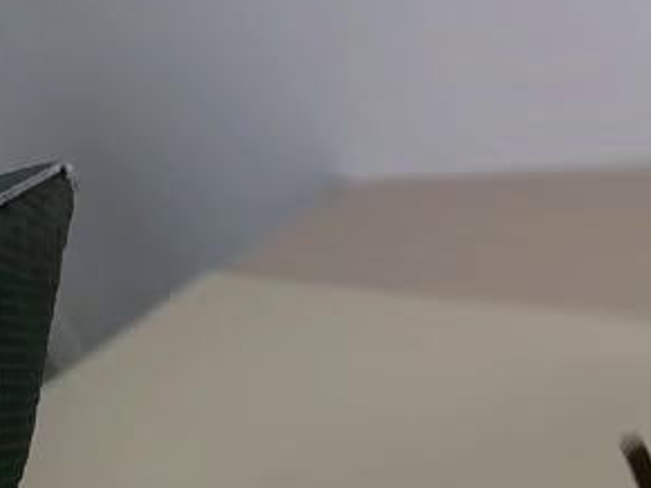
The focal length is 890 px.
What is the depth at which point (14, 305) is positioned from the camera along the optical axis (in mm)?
81

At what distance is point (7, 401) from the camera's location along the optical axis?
0.263 feet

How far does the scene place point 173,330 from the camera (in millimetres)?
801

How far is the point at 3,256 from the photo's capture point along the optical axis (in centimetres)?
7.9
